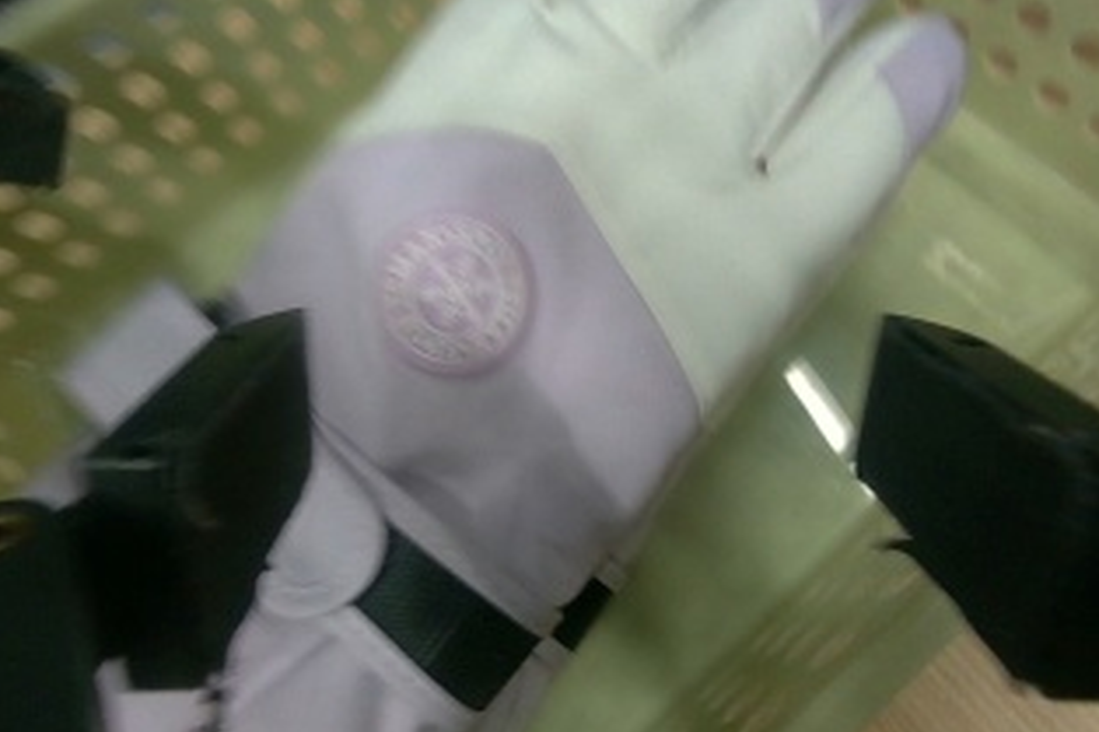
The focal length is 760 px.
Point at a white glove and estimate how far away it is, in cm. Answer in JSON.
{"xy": [589, 204], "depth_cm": 14.2}
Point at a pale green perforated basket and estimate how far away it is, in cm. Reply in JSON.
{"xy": [218, 33], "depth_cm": 20.2}
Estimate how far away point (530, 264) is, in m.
0.14
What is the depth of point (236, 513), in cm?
7.2
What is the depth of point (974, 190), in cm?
20.8
